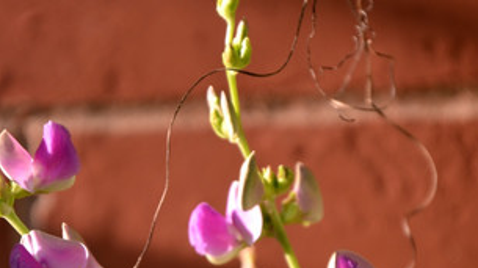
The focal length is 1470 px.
Report the depth value at the pea flower at pixel column 50, row 265. I need it in centimeters.
=> Close to 33.8 cm.
the depth at the purple petal at pixel column 55, row 160, in centimeters?
=> The purple petal at pixel column 55, row 160 sits about 35.2 cm away.
How far away from the viewer does the spot at column 5, row 168 sit, in centimeters?
=> Depth: 35.0 cm.
Along the viewing direction, how far away is the spot at column 289, row 184, in centimeters?
=> About 36.2 cm.
Please verify whether the lens is less than 50 cm from the spot at column 8, row 174. (yes/no)
=> Yes.
